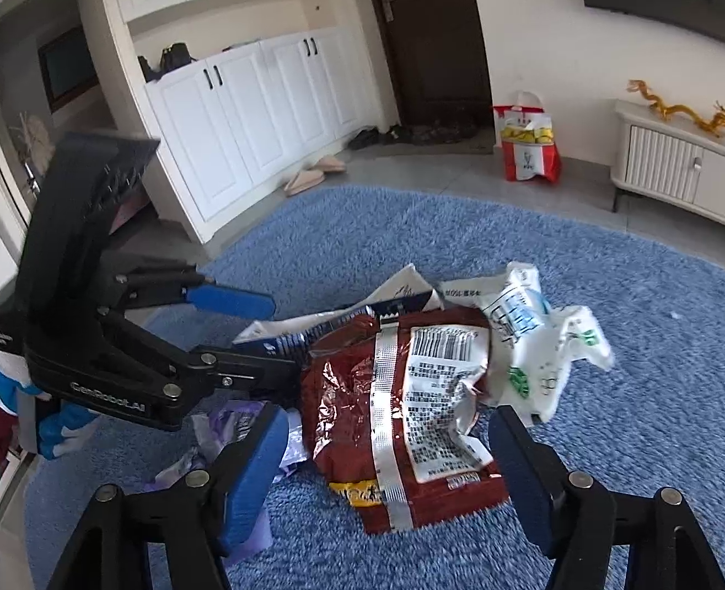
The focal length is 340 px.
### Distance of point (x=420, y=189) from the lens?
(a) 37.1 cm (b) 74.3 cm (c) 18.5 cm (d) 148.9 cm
(d) 148.9 cm

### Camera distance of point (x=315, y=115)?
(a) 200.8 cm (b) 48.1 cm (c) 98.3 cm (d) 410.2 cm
(a) 200.8 cm

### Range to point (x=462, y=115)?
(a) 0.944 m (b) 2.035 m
(b) 2.035 m

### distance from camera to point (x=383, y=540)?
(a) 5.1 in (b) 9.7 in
(a) 5.1 in

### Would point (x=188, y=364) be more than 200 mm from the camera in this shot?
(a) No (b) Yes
(a) No

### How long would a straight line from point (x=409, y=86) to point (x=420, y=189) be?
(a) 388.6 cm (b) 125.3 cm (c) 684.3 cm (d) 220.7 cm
(b) 125.3 cm

